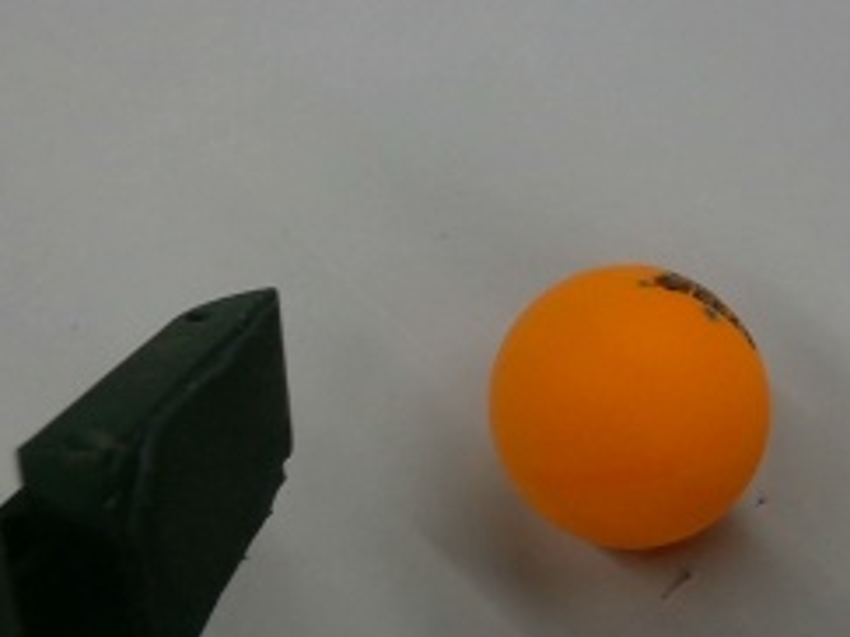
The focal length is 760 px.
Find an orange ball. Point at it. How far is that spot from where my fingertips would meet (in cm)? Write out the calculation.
Where the fingertips would meet: at (590, 326), depth ≈ 11.2 cm
Orange ball: at (627, 379), depth ≈ 9.4 cm
Ahead = object depth − fingertip depth = 9.4 − 11.2 = -1.8 cm
Right of the fingertips ≈ 0.3 cm
Down from the fingertips ≈ 0.6 cm
Total distance = √(ahead² + right² + down²) = √((-1.8)² + 0.3² + 0.6²) = 1.9 cm
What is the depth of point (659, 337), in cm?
9.6
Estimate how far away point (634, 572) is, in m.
0.121
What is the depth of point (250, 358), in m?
0.079
